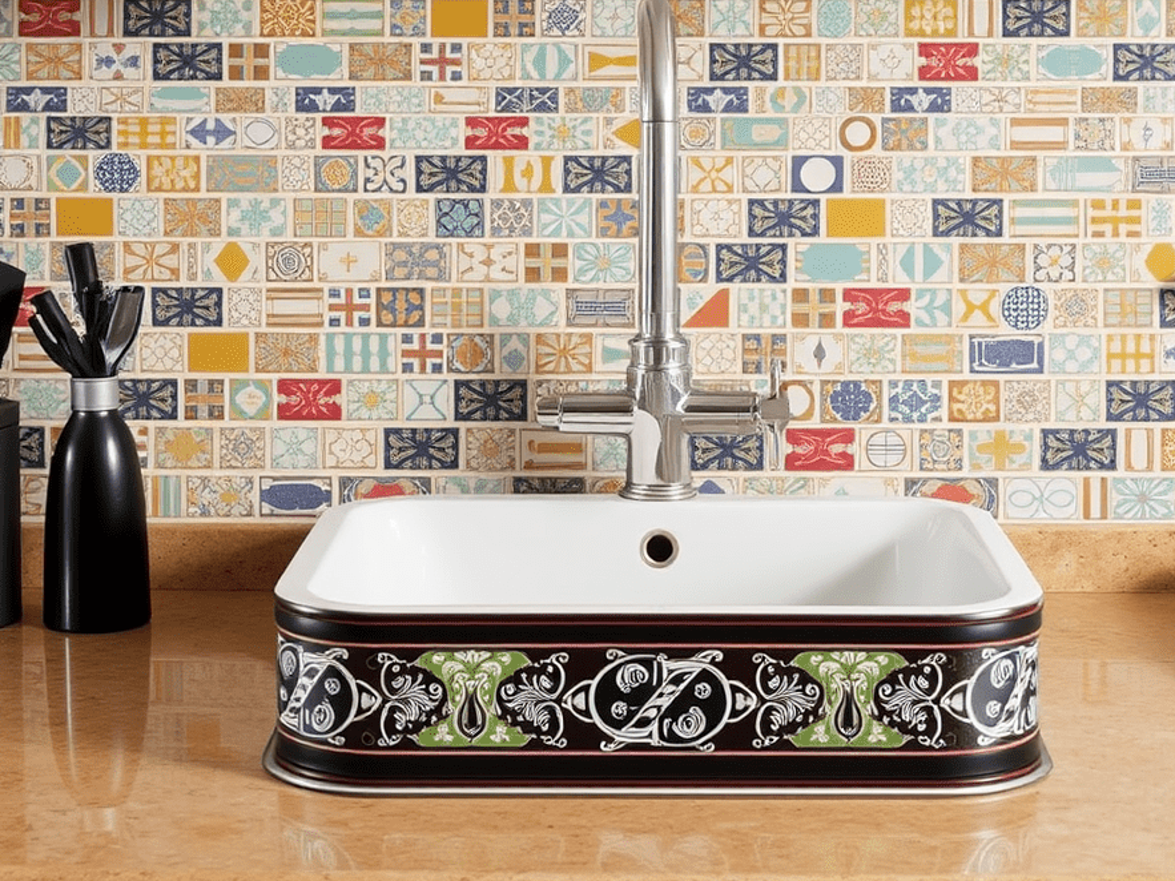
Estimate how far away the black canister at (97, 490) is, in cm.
159.1
